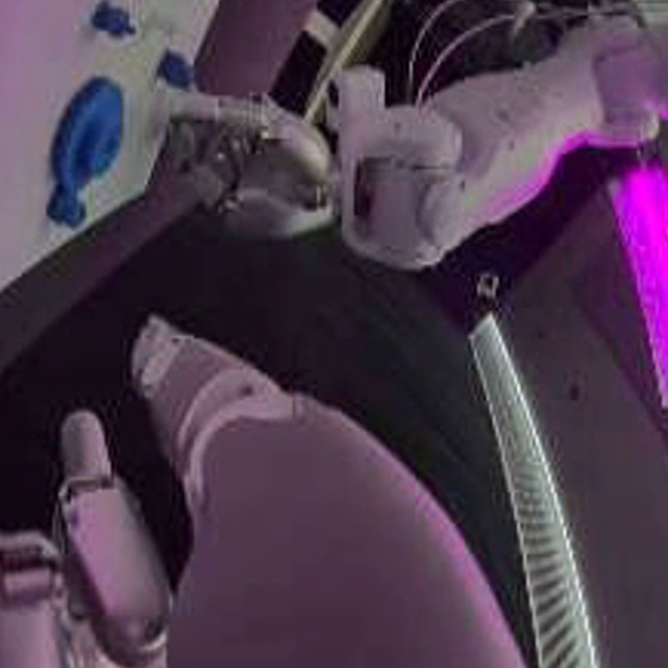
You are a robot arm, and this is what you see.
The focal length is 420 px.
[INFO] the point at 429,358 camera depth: 2187 mm.
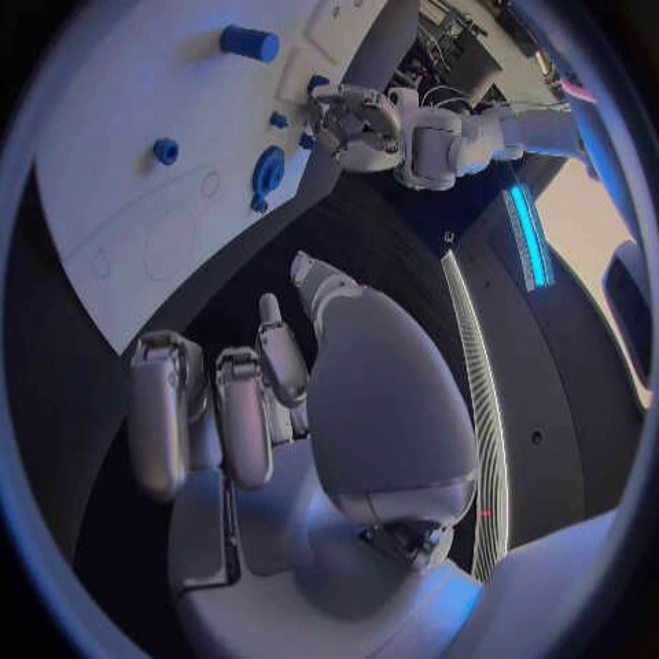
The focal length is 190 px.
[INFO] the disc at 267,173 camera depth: 204 mm.
